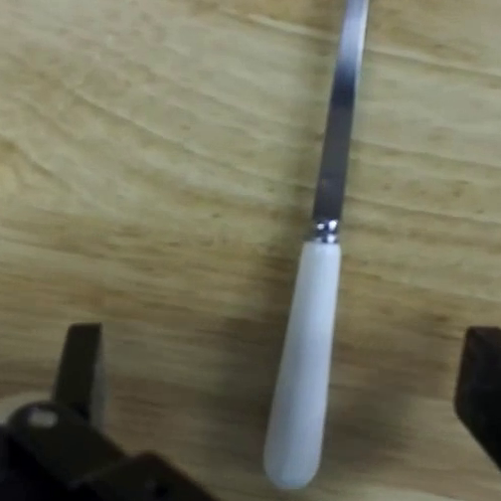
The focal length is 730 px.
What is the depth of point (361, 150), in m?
0.160
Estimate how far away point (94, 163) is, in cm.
16.6
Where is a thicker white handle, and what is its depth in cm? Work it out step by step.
Position in the image: (299, 407)
Endpoints: (288, 488), (319, 243)
Span in the image = sqrt((319 - 288)**2 + (488 - 243)**2) = 247 px
True span ~ 5.8 cm
Distance = focal length * true span / span in the image = 730 * 5.8 / 247 = 17.1 cm
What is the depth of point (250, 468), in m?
0.184
